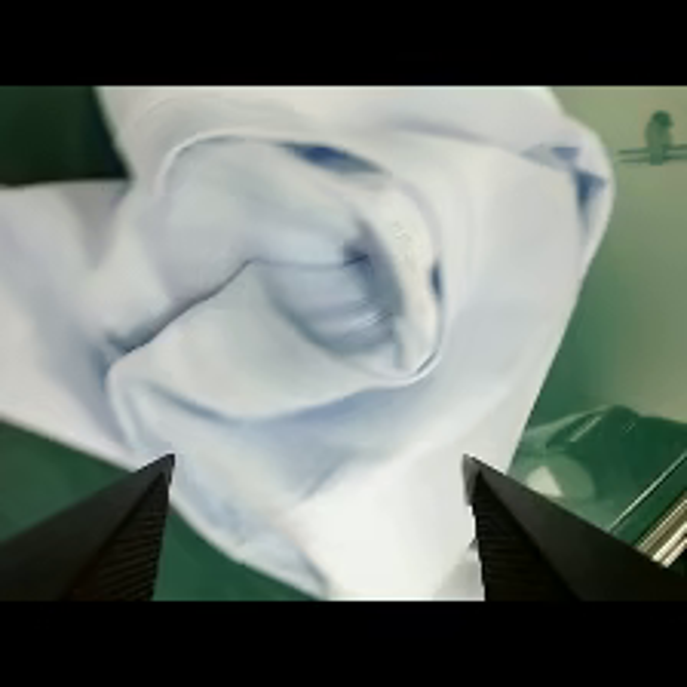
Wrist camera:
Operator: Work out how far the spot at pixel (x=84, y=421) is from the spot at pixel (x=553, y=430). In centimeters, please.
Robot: 28.4
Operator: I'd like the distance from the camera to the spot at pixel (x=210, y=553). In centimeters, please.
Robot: 33.3
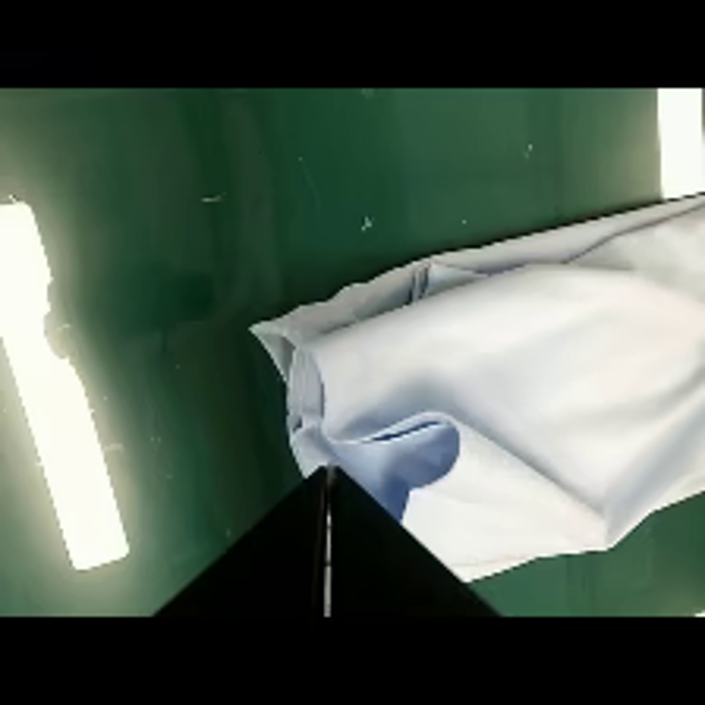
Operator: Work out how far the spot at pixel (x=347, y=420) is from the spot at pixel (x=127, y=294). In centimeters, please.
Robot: 12.4
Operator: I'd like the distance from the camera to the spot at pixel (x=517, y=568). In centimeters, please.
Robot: 45.4
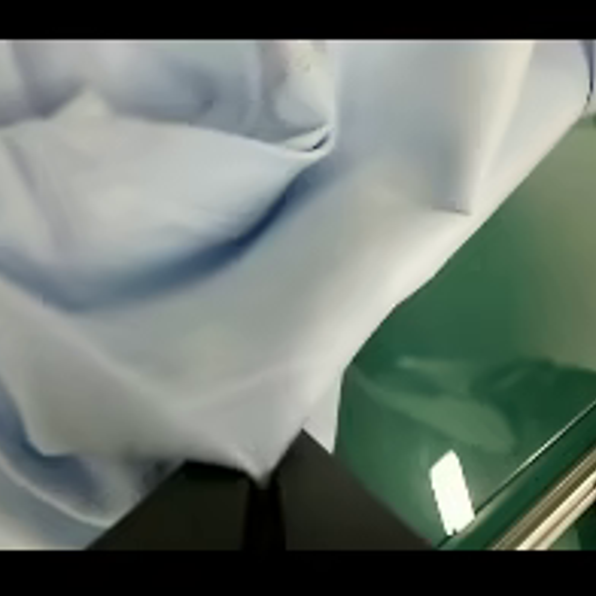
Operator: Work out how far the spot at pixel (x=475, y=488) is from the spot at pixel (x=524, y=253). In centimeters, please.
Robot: 15.8
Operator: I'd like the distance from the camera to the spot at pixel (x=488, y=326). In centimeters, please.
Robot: 47.1
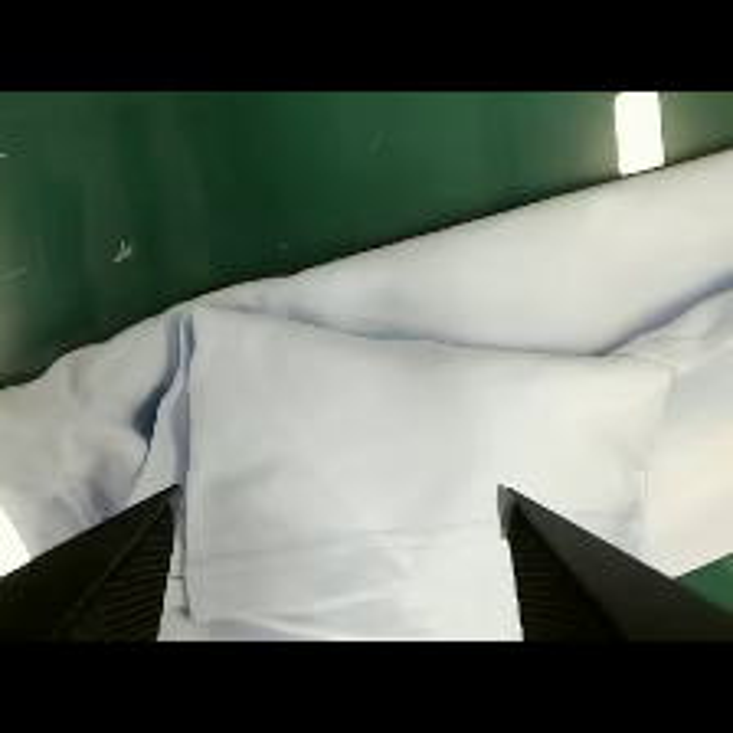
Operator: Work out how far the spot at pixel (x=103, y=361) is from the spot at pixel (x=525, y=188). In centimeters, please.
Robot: 17.9
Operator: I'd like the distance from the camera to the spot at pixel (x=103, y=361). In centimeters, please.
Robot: 27.7
